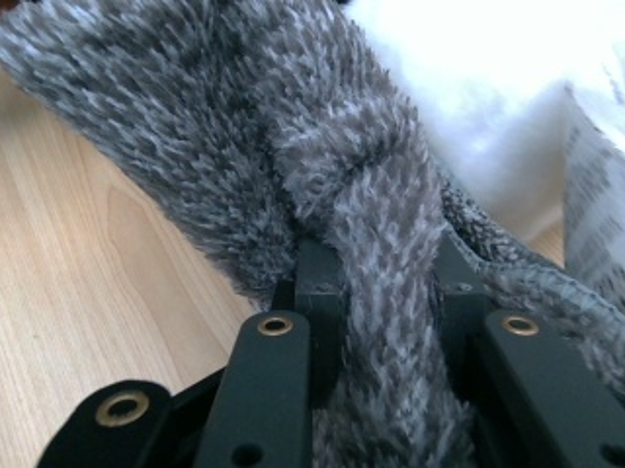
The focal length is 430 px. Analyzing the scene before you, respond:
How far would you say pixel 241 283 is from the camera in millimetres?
114

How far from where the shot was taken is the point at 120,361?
0.672 ft

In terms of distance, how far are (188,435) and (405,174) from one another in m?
0.060

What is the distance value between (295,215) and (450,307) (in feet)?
0.129

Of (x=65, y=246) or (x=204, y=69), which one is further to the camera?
(x=65, y=246)

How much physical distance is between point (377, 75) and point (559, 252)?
0.155m

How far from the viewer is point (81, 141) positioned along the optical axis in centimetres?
26.9

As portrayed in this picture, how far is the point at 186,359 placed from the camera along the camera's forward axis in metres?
0.200

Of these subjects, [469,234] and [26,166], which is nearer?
[469,234]

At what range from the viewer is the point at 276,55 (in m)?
0.091

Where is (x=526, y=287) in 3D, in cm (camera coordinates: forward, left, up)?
(9.8, -5.1, -1.3)

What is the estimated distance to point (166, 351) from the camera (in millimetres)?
203

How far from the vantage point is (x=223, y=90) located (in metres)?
0.093

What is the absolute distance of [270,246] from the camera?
0.101 metres

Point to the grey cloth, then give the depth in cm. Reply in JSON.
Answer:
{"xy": [217, 147], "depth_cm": 9.4}

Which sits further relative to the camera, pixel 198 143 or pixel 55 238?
pixel 55 238

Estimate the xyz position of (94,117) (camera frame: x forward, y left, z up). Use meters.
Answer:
(0.089, 0.044, 0.024)

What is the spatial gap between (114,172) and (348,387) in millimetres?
226
